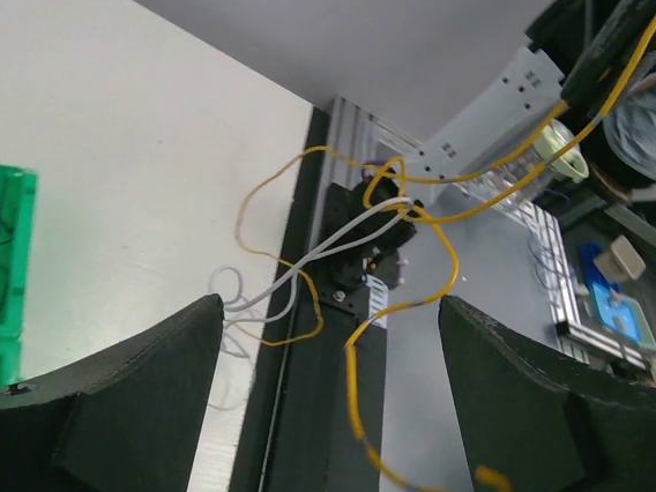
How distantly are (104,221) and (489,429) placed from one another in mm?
462

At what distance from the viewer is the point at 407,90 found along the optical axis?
77.5cm

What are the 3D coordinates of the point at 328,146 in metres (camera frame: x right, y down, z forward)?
(0.001, -0.158, 0.723)

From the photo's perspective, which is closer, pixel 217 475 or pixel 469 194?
pixel 217 475

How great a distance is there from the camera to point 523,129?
1.522 ft

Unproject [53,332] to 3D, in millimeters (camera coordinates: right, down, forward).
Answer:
(-243, 76, 400)

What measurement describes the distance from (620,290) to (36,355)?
3.24 m

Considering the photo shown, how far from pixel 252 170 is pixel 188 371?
52.0 cm

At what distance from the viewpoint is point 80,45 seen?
56.2cm

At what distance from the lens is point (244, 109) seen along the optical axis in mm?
662

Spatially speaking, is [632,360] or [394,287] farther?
[632,360]

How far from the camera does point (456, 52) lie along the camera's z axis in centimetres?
71.5

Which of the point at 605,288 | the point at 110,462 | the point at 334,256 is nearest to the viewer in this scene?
the point at 110,462

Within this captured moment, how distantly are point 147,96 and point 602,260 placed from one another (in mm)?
2933

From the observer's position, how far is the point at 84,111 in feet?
1.71

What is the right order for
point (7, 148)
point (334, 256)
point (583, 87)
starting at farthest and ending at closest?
point (334, 256)
point (7, 148)
point (583, 87)

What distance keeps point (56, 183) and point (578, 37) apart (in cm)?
53.2

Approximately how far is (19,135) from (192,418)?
475 mm

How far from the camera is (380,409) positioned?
1.752ft

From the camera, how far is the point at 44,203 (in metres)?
0.45

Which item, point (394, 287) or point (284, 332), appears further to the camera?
point (394, 287)

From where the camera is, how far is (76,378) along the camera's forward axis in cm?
8.2

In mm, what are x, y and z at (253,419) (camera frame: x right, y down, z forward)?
(-76, 177, 458)
